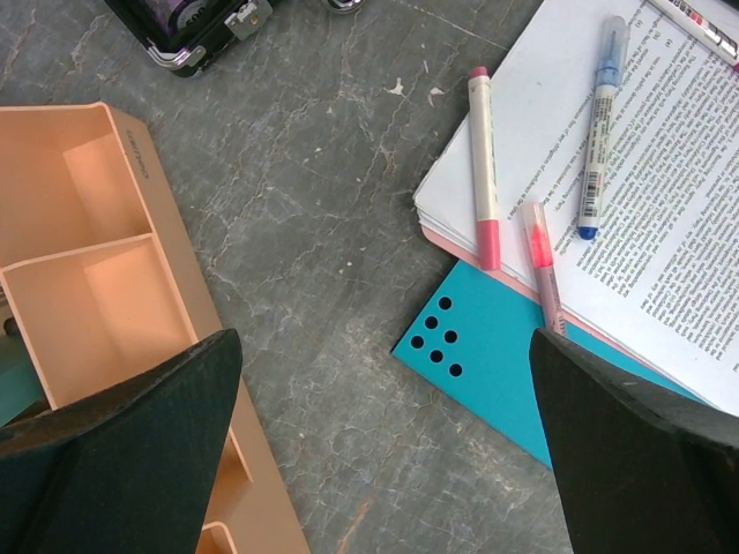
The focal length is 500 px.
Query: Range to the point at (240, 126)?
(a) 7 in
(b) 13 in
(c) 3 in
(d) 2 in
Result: b
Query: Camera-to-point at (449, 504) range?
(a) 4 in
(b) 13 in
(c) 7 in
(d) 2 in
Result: b
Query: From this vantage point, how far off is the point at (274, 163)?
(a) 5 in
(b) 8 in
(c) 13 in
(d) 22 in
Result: c
